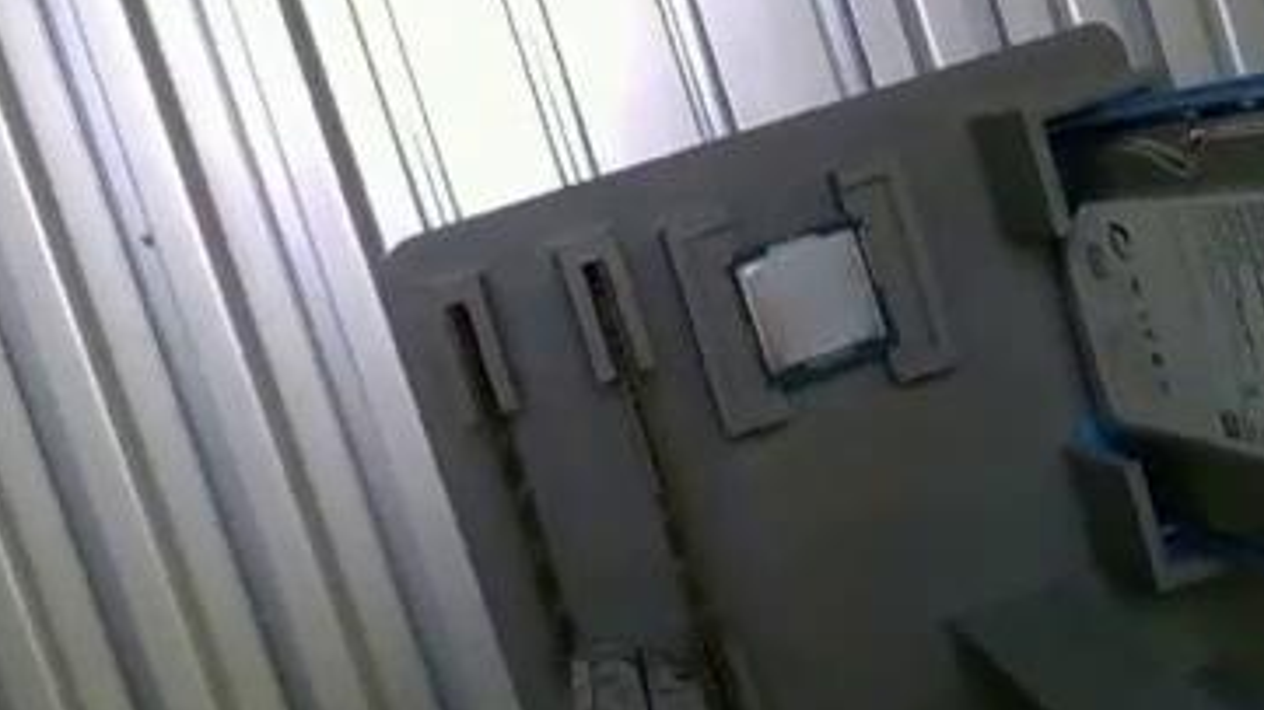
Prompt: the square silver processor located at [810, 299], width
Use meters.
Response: From the image, the width of the square silver processor located at [810, 299] is estimated at 0.03 meters.

